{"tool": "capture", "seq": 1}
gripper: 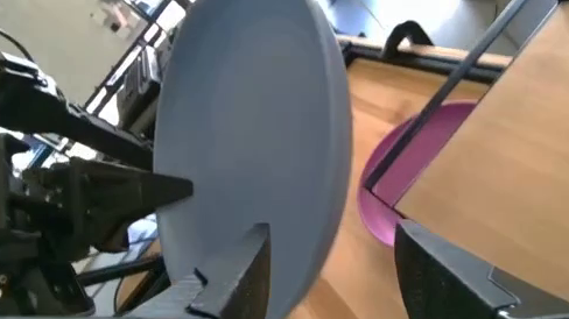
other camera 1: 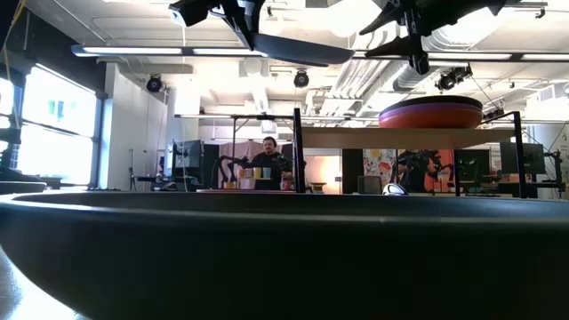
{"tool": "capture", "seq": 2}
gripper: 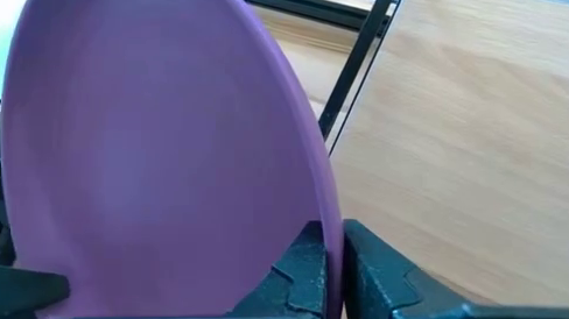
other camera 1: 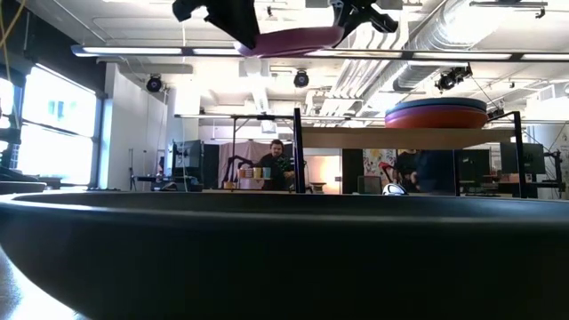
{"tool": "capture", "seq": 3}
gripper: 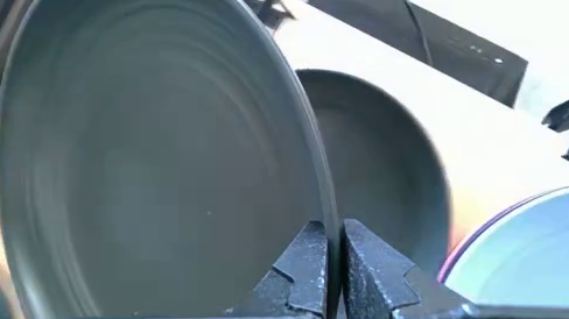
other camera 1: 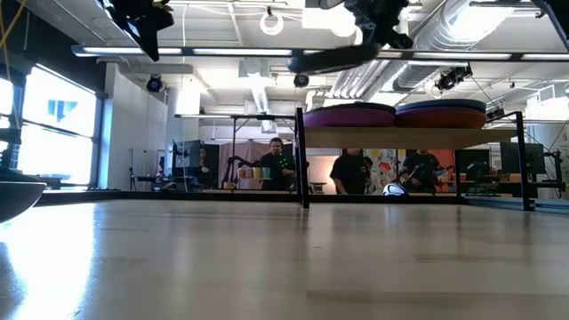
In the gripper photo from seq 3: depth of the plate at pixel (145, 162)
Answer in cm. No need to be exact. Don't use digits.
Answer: seventeen centimetres
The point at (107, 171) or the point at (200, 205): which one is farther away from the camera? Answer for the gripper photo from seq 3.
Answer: the point at (107, 171)
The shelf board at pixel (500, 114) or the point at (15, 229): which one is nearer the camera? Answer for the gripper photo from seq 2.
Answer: the point at (15, 229)
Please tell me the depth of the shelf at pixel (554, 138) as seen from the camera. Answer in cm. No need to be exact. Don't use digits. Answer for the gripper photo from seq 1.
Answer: twenty-two centimetres
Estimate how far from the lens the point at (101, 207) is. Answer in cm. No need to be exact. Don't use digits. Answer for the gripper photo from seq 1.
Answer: twenty-six centimetres
